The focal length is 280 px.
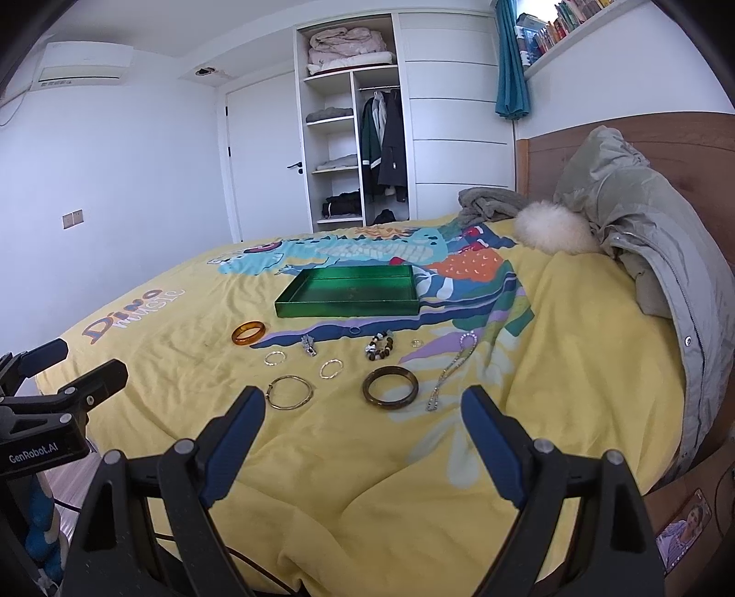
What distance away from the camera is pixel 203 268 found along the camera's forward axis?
1.053m

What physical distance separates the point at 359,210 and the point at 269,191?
42.48 inches

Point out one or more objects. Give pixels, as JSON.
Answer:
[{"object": "silver chain", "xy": [448, 370]}]

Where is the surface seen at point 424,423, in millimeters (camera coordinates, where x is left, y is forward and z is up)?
(-73, 314, -137)

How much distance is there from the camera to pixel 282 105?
2.030m

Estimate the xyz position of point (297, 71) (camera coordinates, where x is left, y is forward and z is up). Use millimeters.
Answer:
(469, 1437, 1692)

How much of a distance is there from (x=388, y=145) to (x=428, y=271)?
4.477ft

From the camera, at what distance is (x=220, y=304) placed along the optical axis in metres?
0.687

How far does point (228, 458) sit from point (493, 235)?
0.927 metres

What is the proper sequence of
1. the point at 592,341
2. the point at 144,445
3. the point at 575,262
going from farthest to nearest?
the point at 575,262 → the point at 144,445 → the point at 592,341

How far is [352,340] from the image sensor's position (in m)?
0.501

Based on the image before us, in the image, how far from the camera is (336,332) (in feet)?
1.725

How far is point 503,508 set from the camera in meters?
0.199

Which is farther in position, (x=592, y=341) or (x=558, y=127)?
(x=558, y=127)

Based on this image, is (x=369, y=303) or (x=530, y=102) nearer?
(x=369, y=303)

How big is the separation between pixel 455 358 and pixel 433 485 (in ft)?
0.702

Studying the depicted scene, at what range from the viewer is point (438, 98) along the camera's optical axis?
1398 mm

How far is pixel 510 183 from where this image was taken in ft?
5.117
